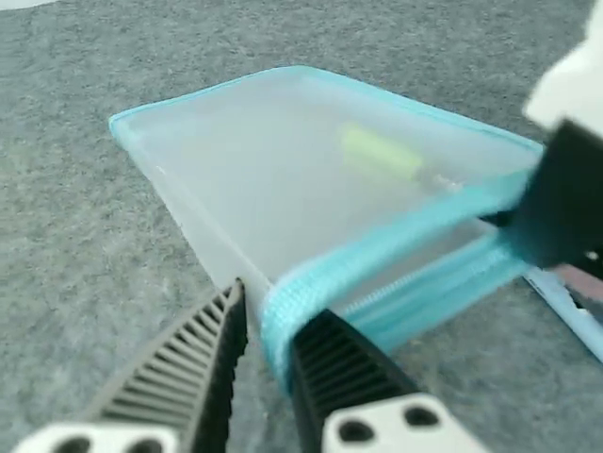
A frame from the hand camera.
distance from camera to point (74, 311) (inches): 8.1
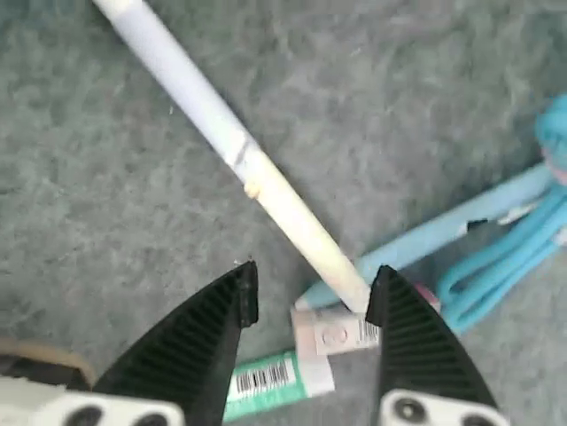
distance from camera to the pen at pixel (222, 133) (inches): 5.3
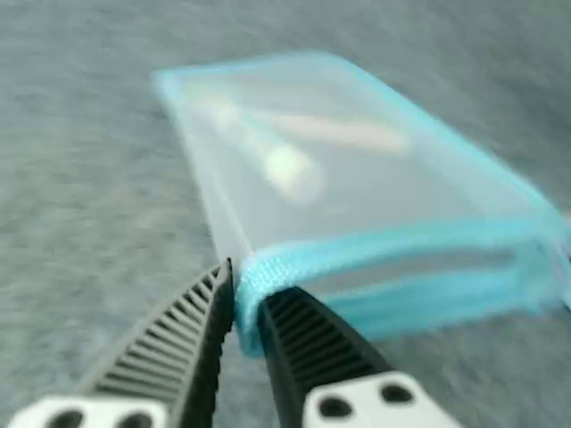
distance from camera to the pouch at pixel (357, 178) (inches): 8.0
